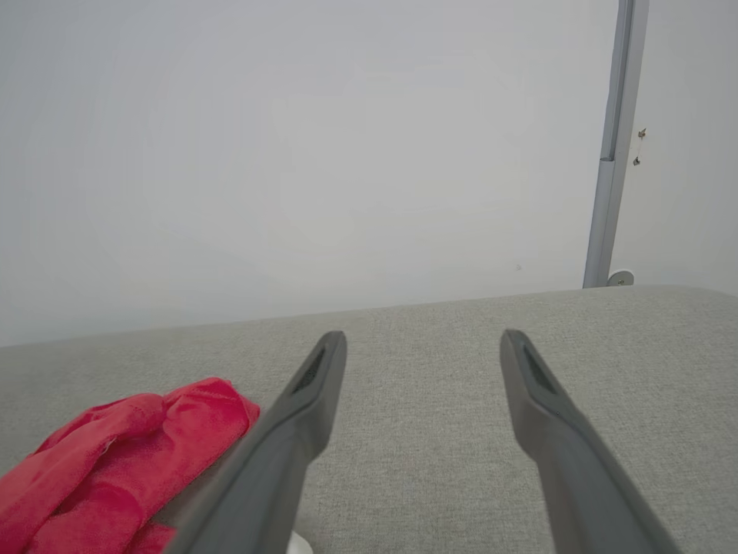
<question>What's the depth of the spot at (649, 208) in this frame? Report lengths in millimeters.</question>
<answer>562 millimeters or so.</answer>
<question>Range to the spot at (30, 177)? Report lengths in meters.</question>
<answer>0.552 meters or so.</answer>
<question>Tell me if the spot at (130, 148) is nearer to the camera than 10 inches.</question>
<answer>No.</answer>
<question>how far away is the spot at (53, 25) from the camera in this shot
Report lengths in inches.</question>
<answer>Close to 18.2 inches.</answer>
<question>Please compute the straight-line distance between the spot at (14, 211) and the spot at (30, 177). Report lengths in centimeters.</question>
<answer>That's roughly 6.6 centimeters.</answer>
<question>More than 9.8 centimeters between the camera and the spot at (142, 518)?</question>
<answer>Yes.</answer>
